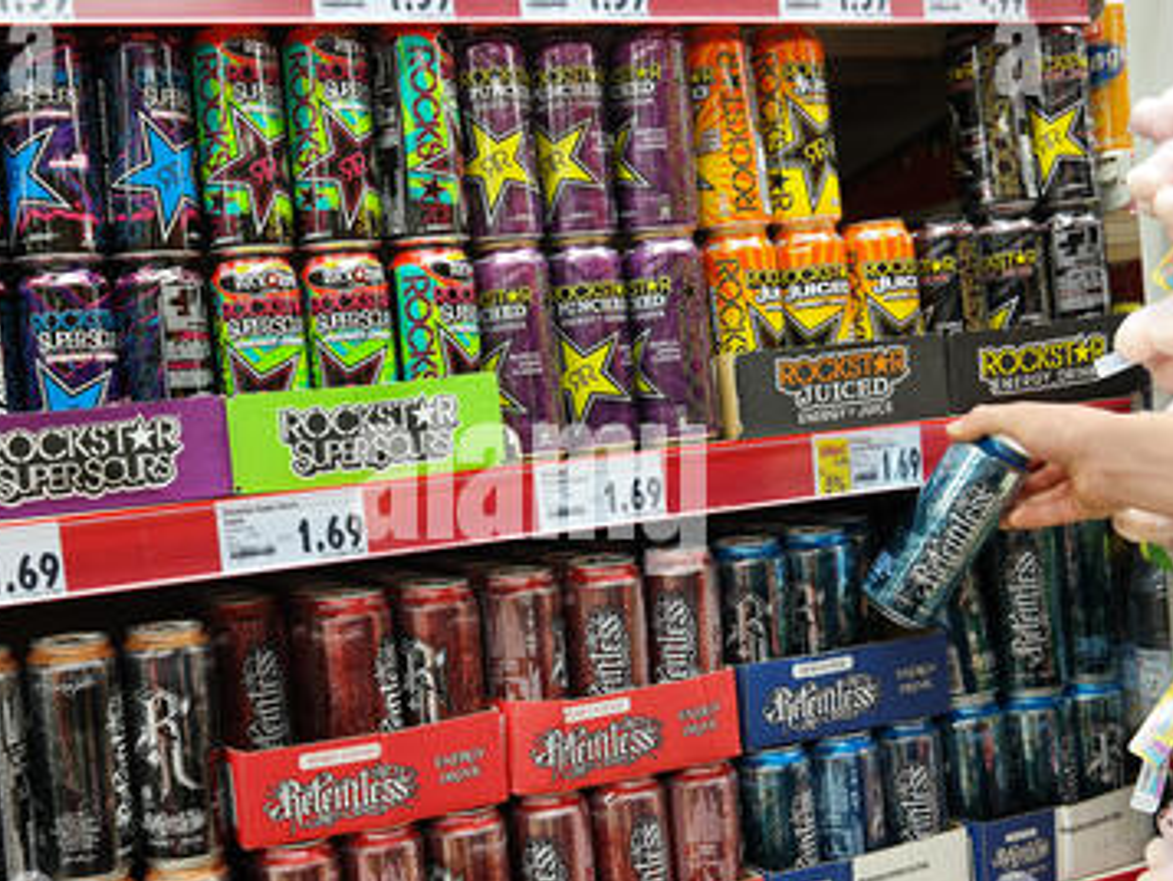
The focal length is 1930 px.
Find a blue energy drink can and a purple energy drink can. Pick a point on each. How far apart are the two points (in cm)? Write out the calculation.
Blue energy drink can: at (947, 530), depth ~ 141.1 cm
Purple energy drink can: at (520, 346), depth ~ 145.9 cm
Difference across the image ~ 34.2 cm
Depth difference = 145.9 - 141.1 = 4.8 cm
Straight-line distance = sqrt(difference across the image**2 + depth difference**2) = sqrt(34.2**2 + 4.8**2) = 34.5 cm
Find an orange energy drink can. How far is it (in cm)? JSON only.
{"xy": [727, 129], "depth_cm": 152.7}
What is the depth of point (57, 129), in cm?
136.1
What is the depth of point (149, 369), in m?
1.39
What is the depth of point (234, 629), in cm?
142.8
